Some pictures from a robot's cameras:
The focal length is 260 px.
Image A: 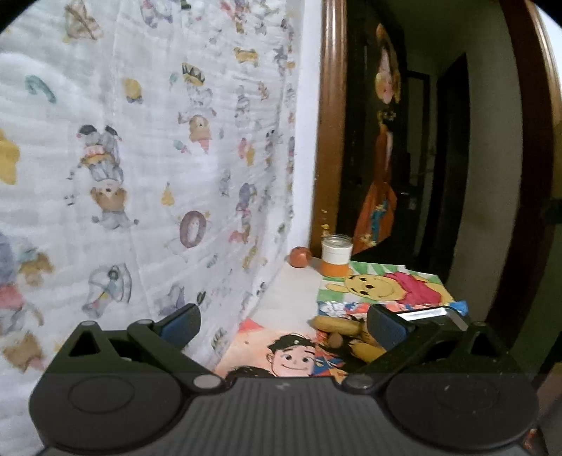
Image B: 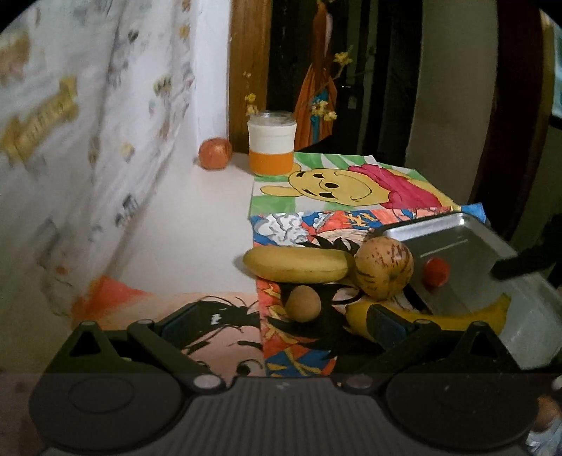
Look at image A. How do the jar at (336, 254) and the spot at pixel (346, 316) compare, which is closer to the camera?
the spot at pixel (346, 316)

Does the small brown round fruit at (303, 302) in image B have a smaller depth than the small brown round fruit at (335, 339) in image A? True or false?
true

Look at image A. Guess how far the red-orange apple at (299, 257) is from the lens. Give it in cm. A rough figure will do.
approximately 76 centimeters

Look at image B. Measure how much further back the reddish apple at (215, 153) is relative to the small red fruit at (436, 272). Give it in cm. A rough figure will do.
approximately 22 centimeters

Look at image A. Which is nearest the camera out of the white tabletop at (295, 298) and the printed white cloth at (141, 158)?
the printed white cloth

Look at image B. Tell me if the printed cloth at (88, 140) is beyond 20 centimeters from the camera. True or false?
false

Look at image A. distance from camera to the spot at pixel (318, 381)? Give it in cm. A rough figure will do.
approximately 6 centimeters

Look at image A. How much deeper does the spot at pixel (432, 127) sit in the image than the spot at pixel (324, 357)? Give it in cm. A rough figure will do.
approximately 175 centimeters

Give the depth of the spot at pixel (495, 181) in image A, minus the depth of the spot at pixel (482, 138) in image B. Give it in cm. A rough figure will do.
28 centimeters

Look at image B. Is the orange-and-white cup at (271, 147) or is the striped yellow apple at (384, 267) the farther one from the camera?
the orange-and-white cup

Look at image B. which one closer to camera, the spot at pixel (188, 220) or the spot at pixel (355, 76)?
the spot at pixel (188, 220)

